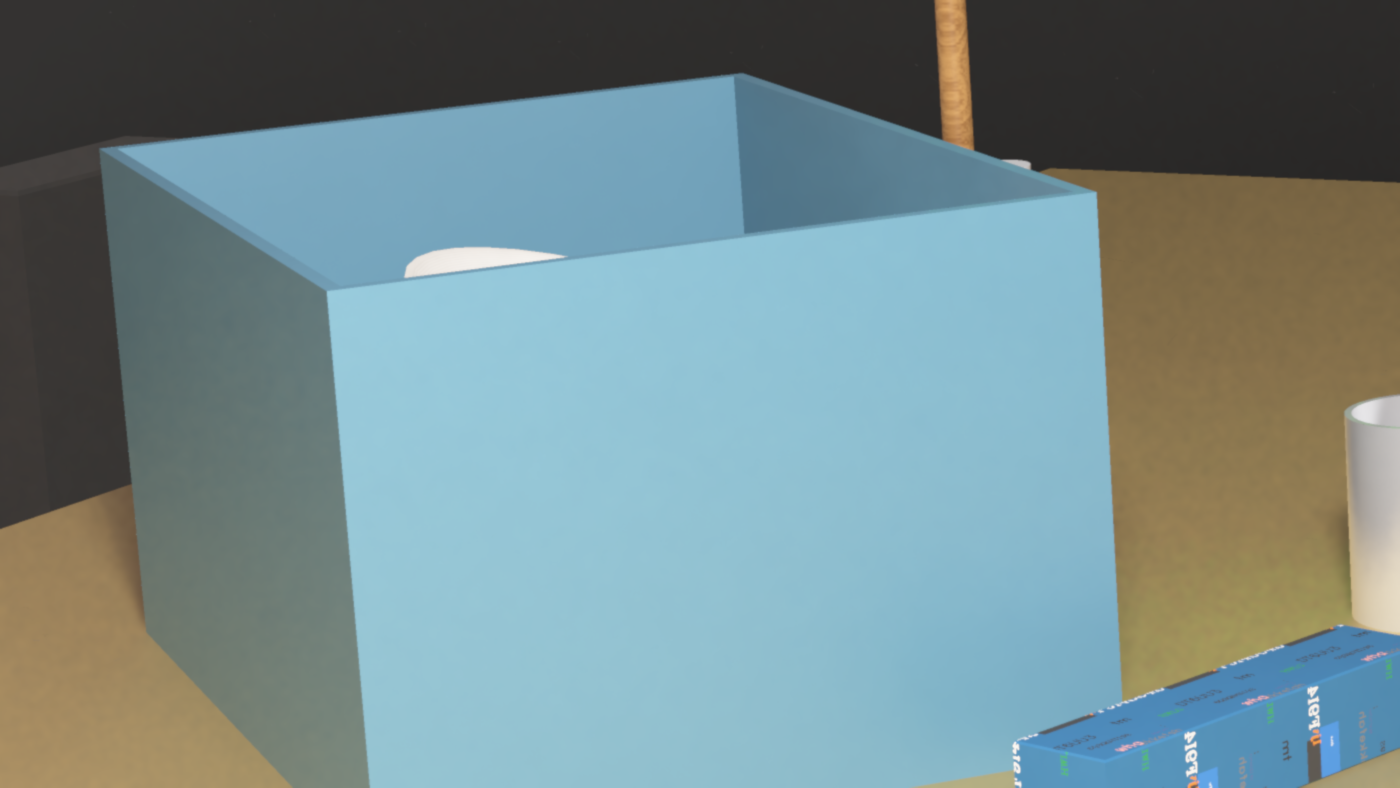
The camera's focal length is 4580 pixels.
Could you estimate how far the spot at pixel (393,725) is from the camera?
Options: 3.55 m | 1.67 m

1.67 m

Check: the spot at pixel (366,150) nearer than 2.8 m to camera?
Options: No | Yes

Yes

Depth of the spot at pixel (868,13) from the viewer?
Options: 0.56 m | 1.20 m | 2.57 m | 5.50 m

5.50 m

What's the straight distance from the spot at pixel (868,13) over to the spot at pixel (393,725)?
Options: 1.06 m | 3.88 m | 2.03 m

3.88 m

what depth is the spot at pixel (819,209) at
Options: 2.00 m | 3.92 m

2.00 m

